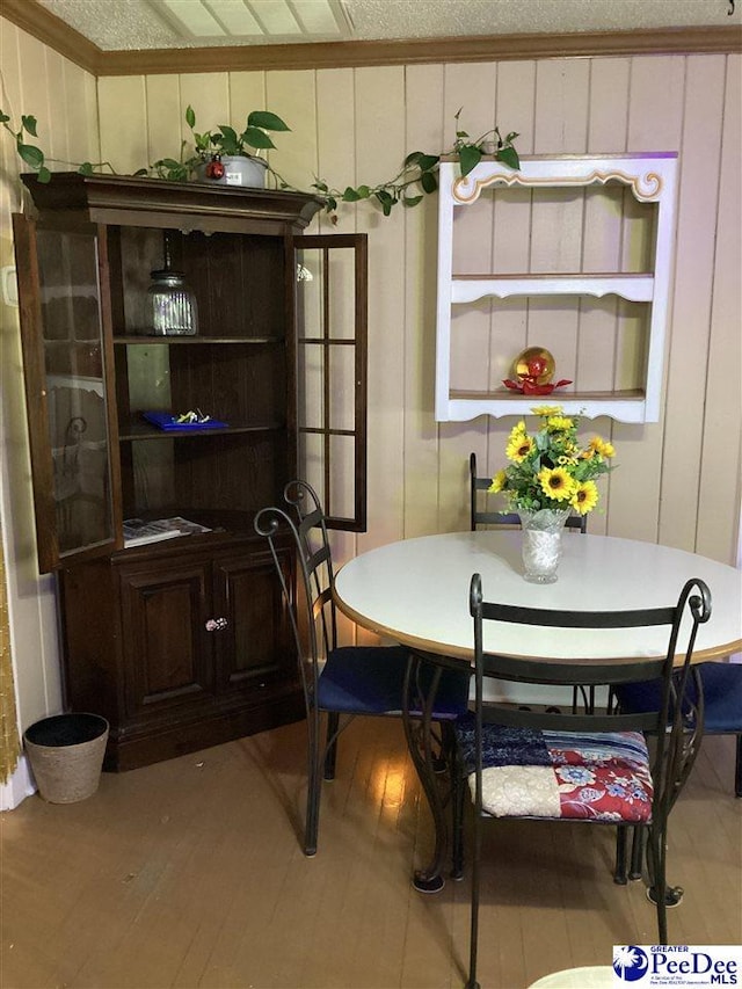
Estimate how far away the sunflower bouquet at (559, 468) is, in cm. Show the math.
Edge pixels: (557, 407), (513, 512)
Physical size: about 30.2 cm
Size in the image = sqrt((557 - 513)^2 + (512 - 407)^2) = 114 px
Focal length: about 850 px
Depth = focal length * physical size / size in the image = 850 * 30.2 / 114 = 225.2 cm
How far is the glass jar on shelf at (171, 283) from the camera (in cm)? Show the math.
Edge pixels: (167, 233), (175, 336)
Physical size: about 35.7 cm
Size in the image = sqrt((175 - 167)^2 + (336 - 233)^2) = 103 px
Depth = focal length * physical size / size in the image = 850 * 35.7 / 103 = 294.6 cm
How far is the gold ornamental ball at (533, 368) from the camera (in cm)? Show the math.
Edge pixels: (511, 368), (555, 368)
Physical size: about 15.9 cm
Size in the image = 555 - 511 = 44 px
Depth = focal length * physical size / size in the image = 850 * 15.9 / 44 = 307.2 cm
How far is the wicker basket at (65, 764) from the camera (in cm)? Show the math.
Edge pixels: (65, 712), (65, 804)
Physical size: about 27.9 cm
Size in the image = 804 - 712 = 92 px
Depth = focal length * physical size / size in the image = 850 * 27.9 / 92 = 257.8 cm
